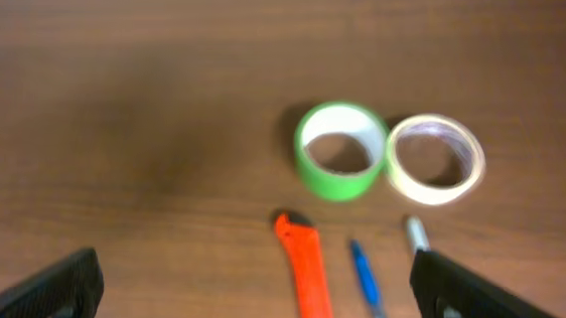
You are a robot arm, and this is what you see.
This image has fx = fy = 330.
> When passing the white tape roll located at [424, 125] over to the green tape roll located at [338, 117], does the object travel leftward in the photo?
yes
> If the white tape roll located at [424, 125] is the target, which direction of camera turn would worsen the aim, right or left?
left
> In a coordinate system for this image where y increases upward, would the green tape roll located at [338, 117] get a lower y value than the blue pen located at [366, 276]?
no
